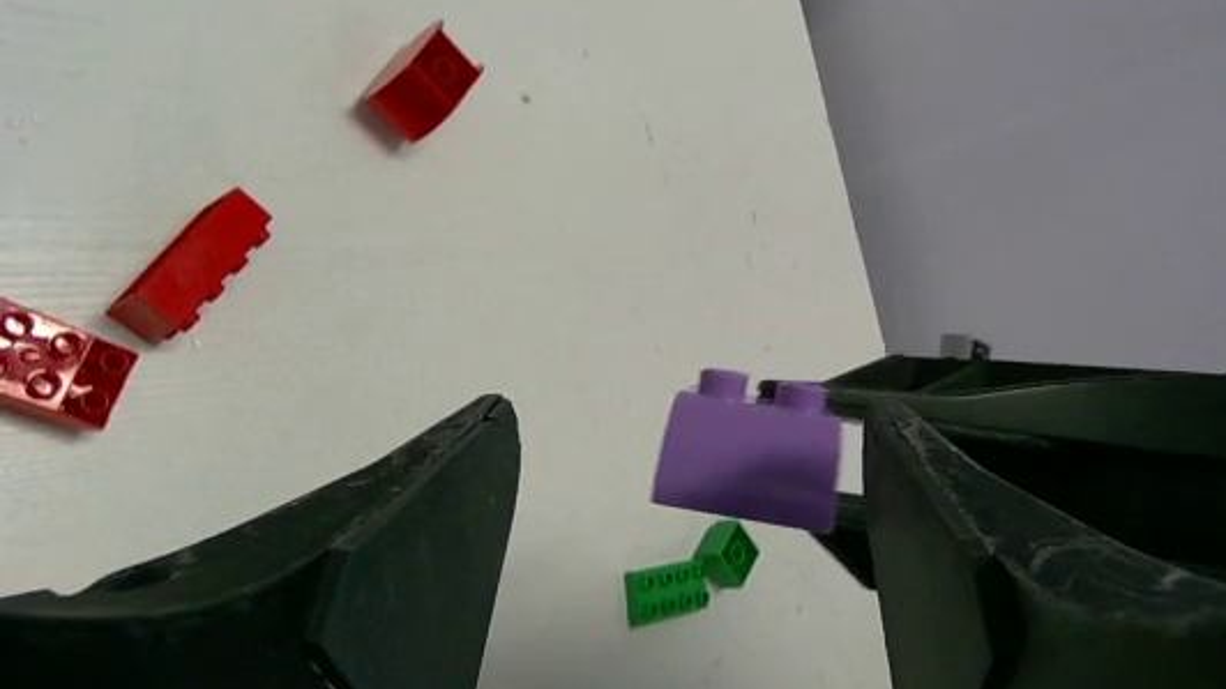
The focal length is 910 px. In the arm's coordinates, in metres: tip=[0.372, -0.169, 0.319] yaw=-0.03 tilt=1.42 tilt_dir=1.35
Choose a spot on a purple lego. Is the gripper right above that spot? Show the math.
Purple lego: at (754, 462)
Going straight down, the gripper lands at: (43, 582)
Offset right in the image ≈ 0.023 m
Offset up in the image ≈ -0.001 m
Image right, in the arm's axes = (cos(yaw), sin(yaw)) = (cos(-0.03), sin(-0.03)) = (1.000, -0.030)
Image up, in the arm's axes = (-sin(yaw), cos(yaw)) = (0.030, 1.000)
Move = offset right · image right + offset up · image up = 0.023 · (1.000, -0.030) + (-0.001) · (0.030, 1.000) = (0.023, -0.002) m
New position = tip + move = (0.372, -0.169) + (0.023, -0.002) = (0.395, -0.171) m
Distance to move = √(0.023² + (-0.002)²) = 0.023 m
Lined up (within 0.02 m)? 0.023 ≥ 0.02, so no
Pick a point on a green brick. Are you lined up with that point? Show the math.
Green brick: at (662, 593)
Going straight down, the gripper lands at: (43, 582)
Offset right in the image ≈ 0.315 m
Offset up in the image ≈ 0.033 m
Image right, in the arm's axes = (cos(yaw), sin(yaw)) = (cos(-0.03), sin(-0.03)) = (1.000, -0.030)
Image up, in the arm's axes = (-sin(yaw), cos(yaw)) = (0.030, 1.000)
Move = offset right · image right + offset up · image up = 0.315 · (1.000, -0.030) + 0.033 · (0.030, 1.000) = (0.316, 0.024) m
New position = tip + move = (0.372, -0.169) + (0.316, 0.024) = (0.688, -0.145) m
Distance to move = √(0.316² + 0.024²) = 0.317 m
Lined up (within 0.02 m)? 0.317 ≥ 0.02, so no
